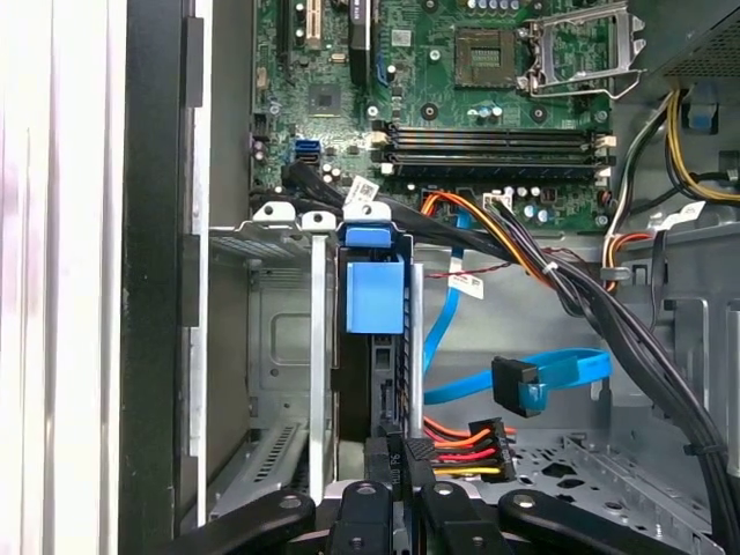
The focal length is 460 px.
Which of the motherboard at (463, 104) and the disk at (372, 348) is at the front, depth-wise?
The disk
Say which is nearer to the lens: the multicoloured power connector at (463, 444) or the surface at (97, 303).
The multicoloured power connector at (463, 444)
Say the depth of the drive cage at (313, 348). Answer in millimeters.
172 mm
